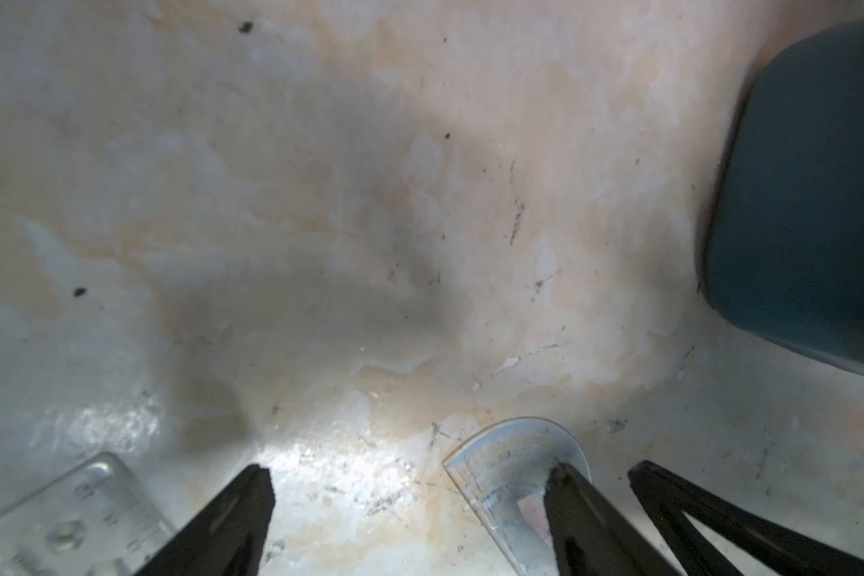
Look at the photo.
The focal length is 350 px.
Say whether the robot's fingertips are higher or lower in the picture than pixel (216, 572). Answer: Higher.
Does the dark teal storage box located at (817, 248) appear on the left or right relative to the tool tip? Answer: Right.
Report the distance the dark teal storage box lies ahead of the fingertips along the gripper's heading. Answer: 2.8 inches.
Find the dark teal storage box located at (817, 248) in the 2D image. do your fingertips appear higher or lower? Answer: Lower.
